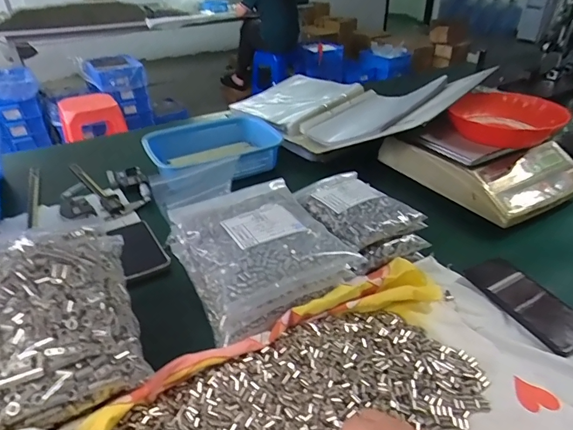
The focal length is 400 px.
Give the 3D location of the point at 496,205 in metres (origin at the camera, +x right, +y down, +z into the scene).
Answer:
(0.359, -0.016, 0.681)

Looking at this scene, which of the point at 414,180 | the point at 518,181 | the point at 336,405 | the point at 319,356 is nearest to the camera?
the point at 336,405

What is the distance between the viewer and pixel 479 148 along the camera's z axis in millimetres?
759

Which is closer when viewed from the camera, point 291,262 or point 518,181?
point 291,262

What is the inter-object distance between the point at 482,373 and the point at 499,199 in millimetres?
337

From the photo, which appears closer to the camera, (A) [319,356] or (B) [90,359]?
(B) [90,359]

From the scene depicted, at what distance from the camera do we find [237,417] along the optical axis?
0.41 metres

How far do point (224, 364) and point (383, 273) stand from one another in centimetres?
25.2

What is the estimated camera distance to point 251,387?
1.421 ft

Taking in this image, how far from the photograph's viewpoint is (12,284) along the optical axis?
404 mm

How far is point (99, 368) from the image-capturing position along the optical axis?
0.38 m

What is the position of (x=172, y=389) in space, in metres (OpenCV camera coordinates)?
(-0.126, 0.192, 0.441)

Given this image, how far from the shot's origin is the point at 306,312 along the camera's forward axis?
50.9 cm

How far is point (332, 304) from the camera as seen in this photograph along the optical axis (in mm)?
521

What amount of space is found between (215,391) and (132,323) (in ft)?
0.38

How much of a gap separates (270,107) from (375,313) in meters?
0.71

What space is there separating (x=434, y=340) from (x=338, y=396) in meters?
0.16

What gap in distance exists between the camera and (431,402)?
1.431 feet

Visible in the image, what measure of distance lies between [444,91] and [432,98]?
3.0 cm

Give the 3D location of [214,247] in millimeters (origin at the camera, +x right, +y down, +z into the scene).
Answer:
(-93, 42, 517)

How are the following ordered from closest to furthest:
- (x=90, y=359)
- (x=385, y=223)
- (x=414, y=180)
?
(x=90, y=359) < (x=385, y=223) < (x=414, y=180)

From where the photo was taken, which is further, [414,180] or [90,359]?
[414,180]

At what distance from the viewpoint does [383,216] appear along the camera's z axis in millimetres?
586
